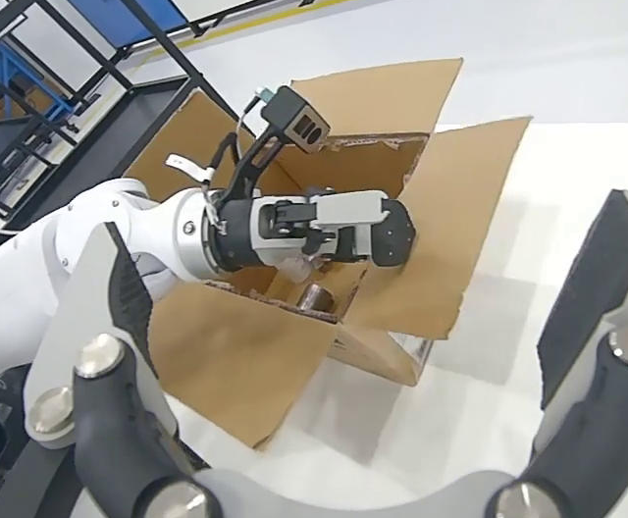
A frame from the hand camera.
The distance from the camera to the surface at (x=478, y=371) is 504mm.
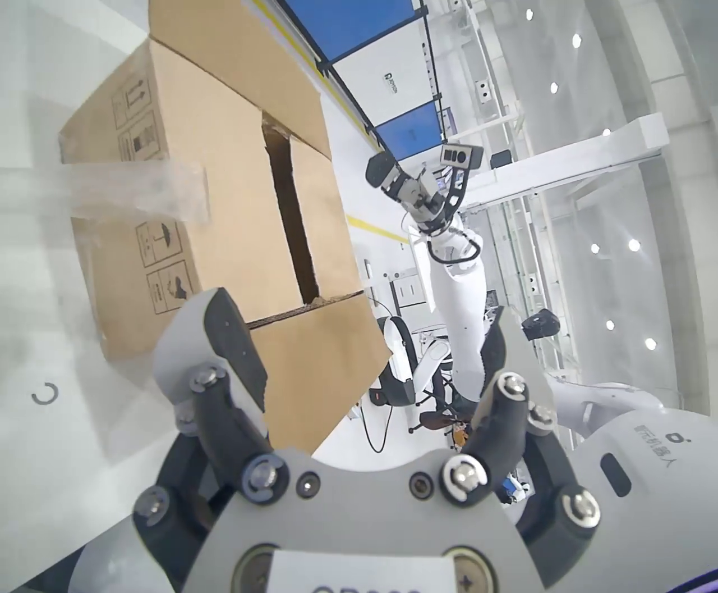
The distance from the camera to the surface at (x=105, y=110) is 198mm.
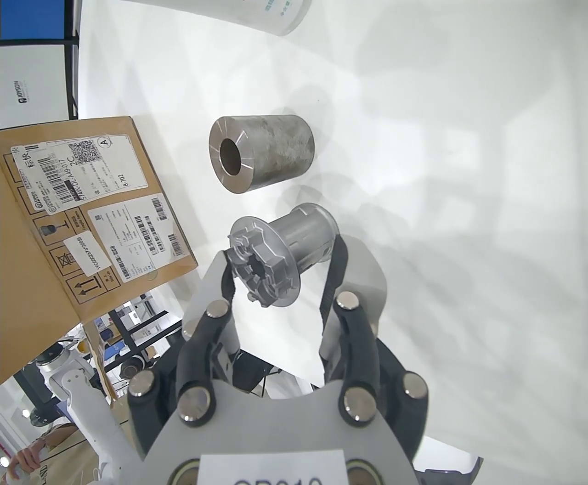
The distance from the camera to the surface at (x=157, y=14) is 173mm.
